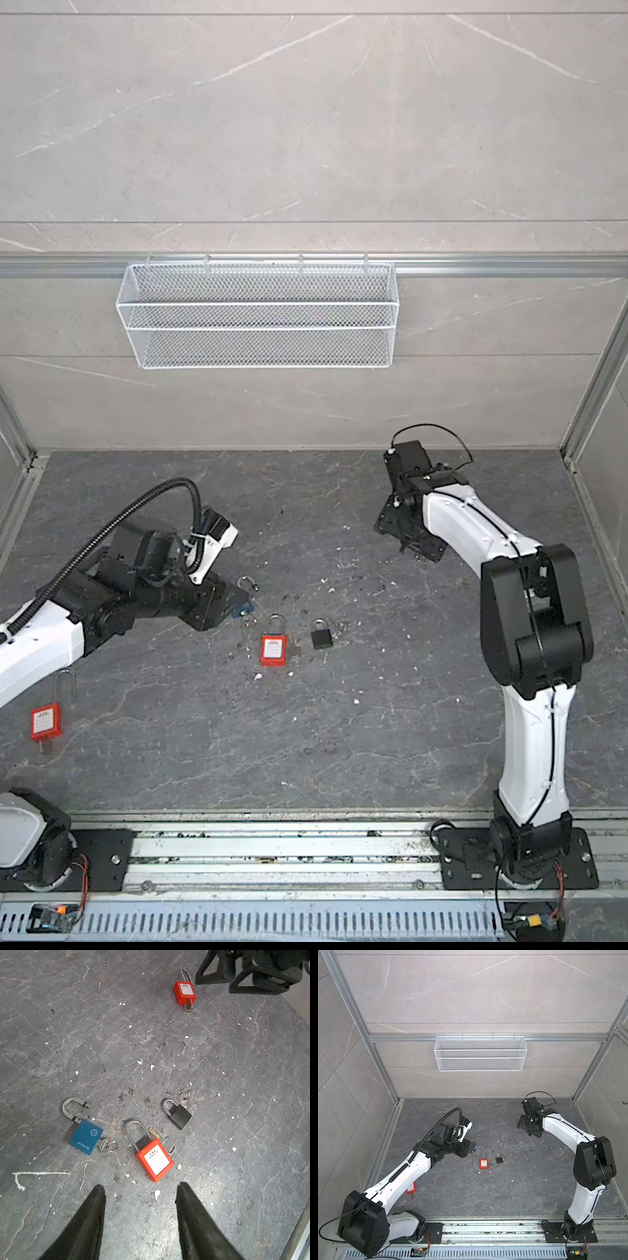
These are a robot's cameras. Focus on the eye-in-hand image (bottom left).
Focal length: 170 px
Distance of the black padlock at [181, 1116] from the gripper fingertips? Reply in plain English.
I'd put it at 21.2 cm.
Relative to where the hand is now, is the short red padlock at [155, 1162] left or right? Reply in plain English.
Right.
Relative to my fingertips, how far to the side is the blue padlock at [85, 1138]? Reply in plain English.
About 7.6 cm to the left.
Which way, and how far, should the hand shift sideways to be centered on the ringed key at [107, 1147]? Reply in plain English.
My estimate is 4.8 cm to the left.
